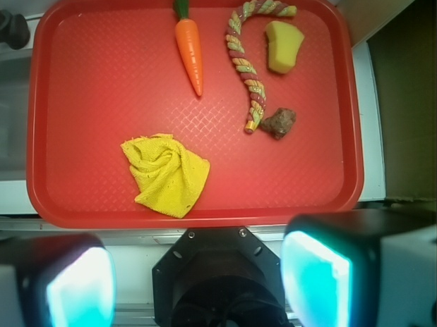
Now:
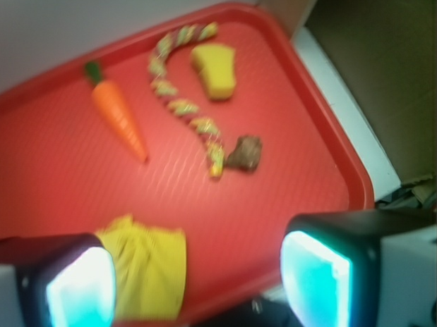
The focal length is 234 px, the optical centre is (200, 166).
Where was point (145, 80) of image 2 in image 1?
[221, 31]
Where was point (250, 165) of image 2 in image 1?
[280, 131]
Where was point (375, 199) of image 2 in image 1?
[359, 199]
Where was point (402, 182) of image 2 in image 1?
[386, 196]
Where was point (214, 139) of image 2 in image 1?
[260, 102]
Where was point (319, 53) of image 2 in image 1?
[369, 69]
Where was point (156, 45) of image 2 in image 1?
[241, 5]
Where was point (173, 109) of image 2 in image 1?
[236, 64]
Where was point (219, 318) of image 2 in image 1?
[211, 234]
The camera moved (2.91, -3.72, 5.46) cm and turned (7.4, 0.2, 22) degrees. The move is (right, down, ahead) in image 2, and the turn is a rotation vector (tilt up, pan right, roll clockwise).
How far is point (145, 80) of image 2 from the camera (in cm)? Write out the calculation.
In image 1: (221, 31)
Lens distortion: small
Without the rotation = (221, 31) rotated by (-7.4, -0.2, -22) degrees = (176, 70)
Parallax in x = 176 - 145 = 31 px
Pixels from centre = 176 - 200 = -24 px
Depth = (focal length * move right - pixels from centre * move ahead) / parallax = (234 * 2.91 - (-24) * 5.46) / 31 = (680.94 - (-131.04)) / 31 = 811.98 / 31 = 26.2 cm
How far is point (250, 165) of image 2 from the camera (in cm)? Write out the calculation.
In image 1: (280, 131)
Lens distortion: small
Without the rotation = (280, 131) rotated by (-7.4, -0.2, -22) degrees = (265, 134)
Parallax in y = 134 - 165 = -31 px
Pixels from centre = 134 - 166 = -32 px
Depth = (focal length * move down - pixels from centre * move ahead) / parallax = (234 * (-3.72) - (-32) * 5.46) / (-31) = (-870.48 - (-174.72)) / (-31) = -695.76 / (-31) = 22.4 cm
